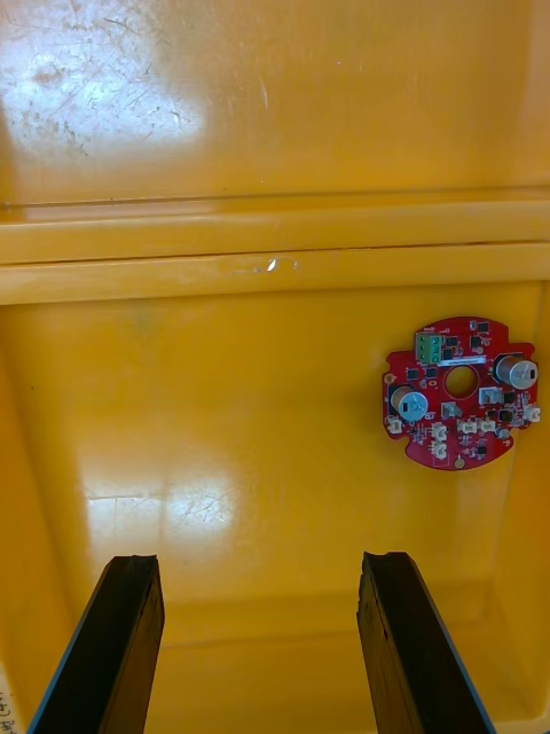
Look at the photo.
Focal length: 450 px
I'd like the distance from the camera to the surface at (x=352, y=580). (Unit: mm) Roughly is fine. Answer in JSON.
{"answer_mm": 313}

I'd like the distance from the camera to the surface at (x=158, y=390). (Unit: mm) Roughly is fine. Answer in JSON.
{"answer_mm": 257}

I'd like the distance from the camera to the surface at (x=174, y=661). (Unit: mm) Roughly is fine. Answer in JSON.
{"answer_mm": 318}

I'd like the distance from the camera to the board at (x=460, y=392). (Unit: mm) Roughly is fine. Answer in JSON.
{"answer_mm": 260}

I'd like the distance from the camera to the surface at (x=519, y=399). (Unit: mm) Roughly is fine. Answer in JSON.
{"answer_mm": 257}

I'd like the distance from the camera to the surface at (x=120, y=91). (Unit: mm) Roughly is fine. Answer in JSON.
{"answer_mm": 206}

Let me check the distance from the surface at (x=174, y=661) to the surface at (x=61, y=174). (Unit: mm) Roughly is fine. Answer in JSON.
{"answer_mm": 323}

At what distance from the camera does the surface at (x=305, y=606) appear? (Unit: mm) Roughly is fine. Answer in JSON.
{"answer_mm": 318}

